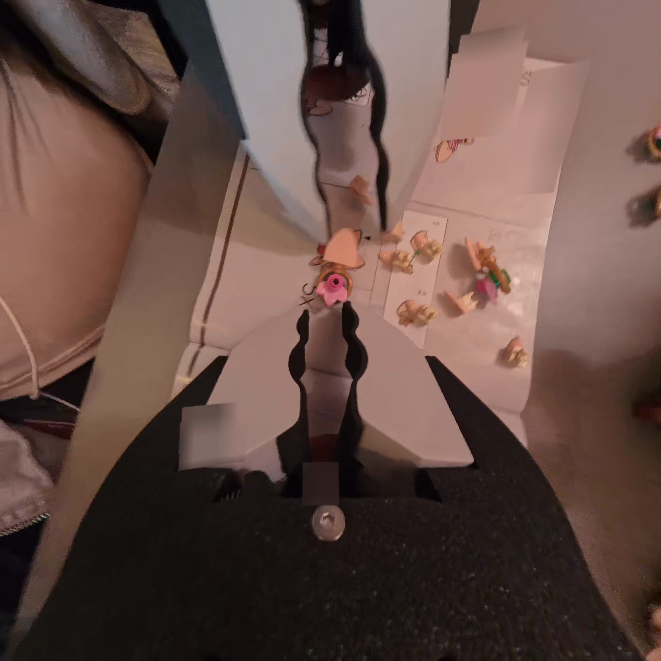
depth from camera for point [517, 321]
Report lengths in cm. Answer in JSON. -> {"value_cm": 14.7}
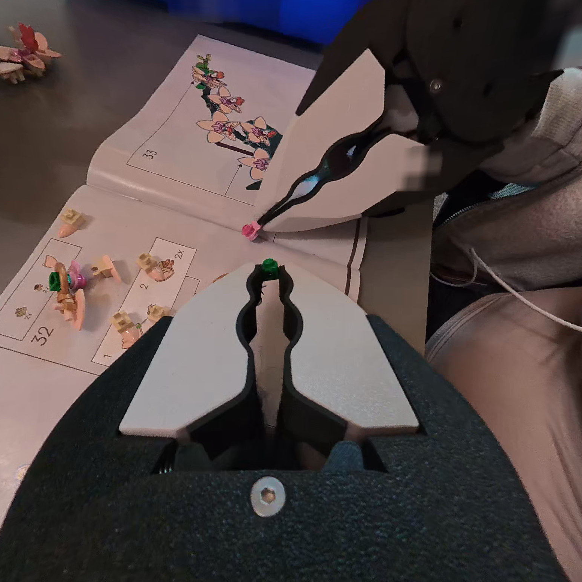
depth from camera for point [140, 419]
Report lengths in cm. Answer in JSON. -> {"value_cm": 6.4}
